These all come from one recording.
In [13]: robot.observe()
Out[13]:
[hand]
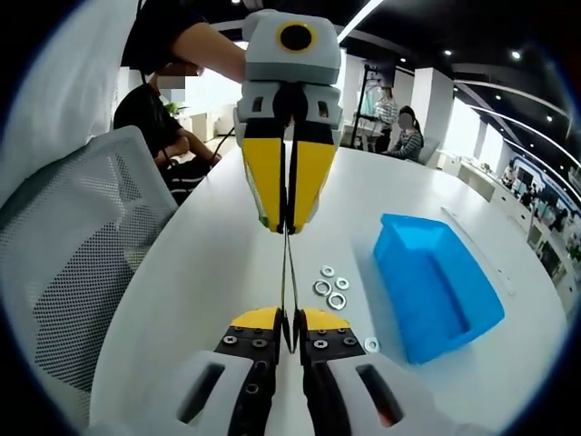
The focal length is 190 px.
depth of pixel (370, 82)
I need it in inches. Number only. 56.6
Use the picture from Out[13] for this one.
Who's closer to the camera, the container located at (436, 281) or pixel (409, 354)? pixel (409, 354)
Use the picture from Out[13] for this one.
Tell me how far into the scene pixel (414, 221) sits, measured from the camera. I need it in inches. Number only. 8.2
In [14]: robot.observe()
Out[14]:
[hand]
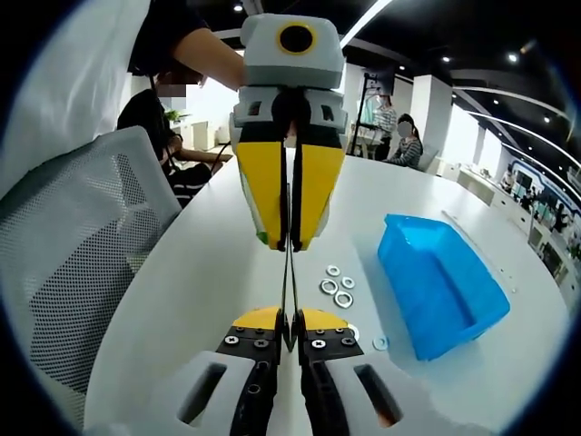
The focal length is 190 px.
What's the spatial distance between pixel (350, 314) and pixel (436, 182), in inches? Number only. 32.8
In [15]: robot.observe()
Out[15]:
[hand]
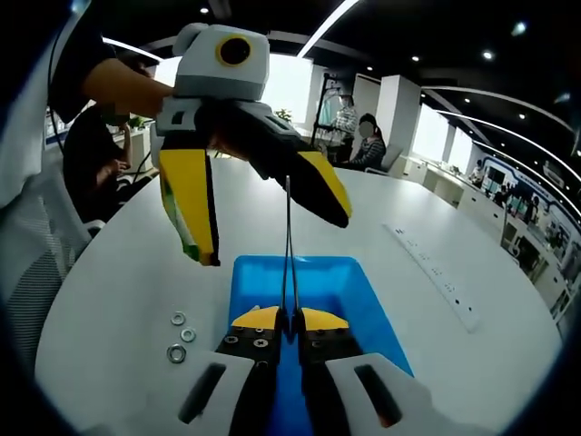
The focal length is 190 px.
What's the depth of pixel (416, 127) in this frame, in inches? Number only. 142.3
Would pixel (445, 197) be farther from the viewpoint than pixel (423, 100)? No
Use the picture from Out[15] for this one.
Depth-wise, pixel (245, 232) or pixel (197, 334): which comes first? pixel (197, 334)
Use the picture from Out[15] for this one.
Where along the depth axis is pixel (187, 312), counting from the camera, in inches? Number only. 6.1
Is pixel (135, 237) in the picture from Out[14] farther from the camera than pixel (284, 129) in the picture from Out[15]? Yes
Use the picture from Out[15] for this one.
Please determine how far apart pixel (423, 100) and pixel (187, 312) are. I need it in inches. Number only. 227.5
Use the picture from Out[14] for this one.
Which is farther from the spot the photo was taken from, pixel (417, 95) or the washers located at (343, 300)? pixel (417, 95)
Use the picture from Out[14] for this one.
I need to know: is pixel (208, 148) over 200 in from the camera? No
